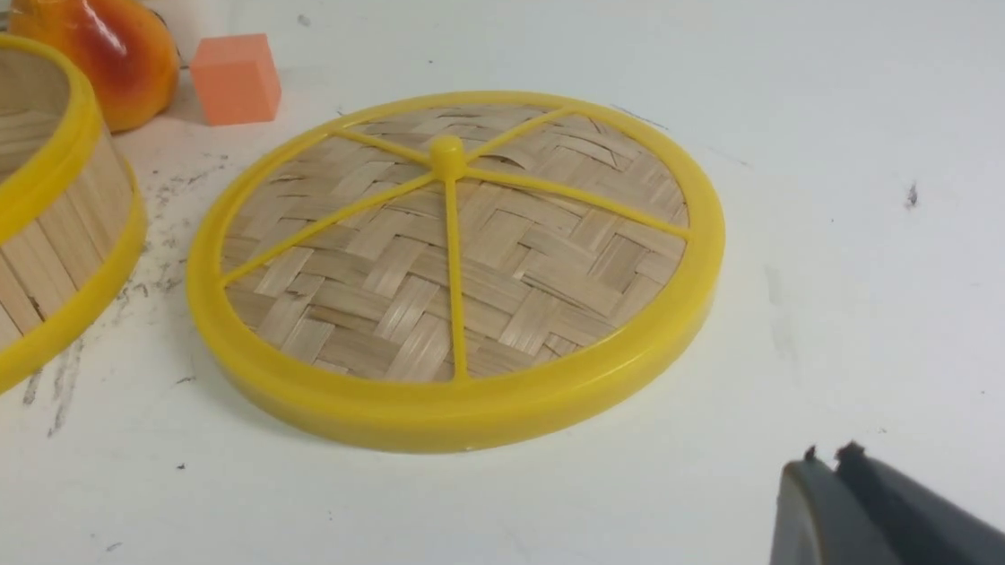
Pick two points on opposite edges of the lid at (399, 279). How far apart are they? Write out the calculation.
Physical span ≈ 21.1 cm
Edge pixels: (191, 308), (723, 235)
Apparent span = √((723 − 191)² + (308 − 235)²) = 537 px
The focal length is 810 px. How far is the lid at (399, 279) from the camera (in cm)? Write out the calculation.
Distance = focal length × physical span ÷ apparent span = 810 × 21.1 ÷ 537 = 31.8 cm
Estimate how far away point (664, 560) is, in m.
0.24
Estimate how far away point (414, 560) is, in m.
0.25
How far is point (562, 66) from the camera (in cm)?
47.4
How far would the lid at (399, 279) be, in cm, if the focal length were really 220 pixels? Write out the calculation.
Distance = focal length × physical span ÷ apparent span = 220 × 21.1 ÷ 537 = 8.6 cm
